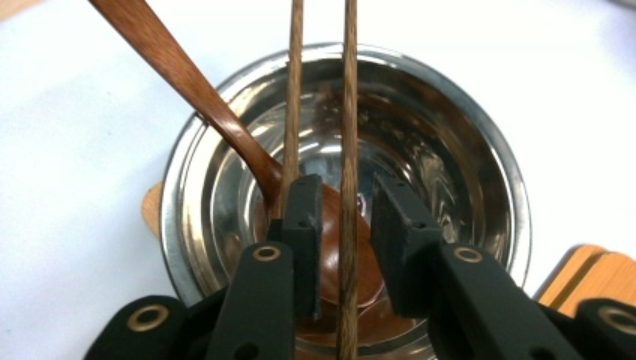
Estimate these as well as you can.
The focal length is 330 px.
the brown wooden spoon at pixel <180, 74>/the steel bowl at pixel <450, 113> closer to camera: The brown wooden spoon.
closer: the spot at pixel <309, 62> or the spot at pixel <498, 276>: The spot at pixel <498, 276>.
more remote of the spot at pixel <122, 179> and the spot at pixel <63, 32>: The spot at pixel <63, 32>.
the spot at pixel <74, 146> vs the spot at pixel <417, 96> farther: The spot at pixel <74, 146>.
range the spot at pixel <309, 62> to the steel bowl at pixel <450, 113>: 6.5 centimeters.
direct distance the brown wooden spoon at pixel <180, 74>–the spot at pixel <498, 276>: 11.8 centimeters.
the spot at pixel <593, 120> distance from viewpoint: 19.8 centimeters.
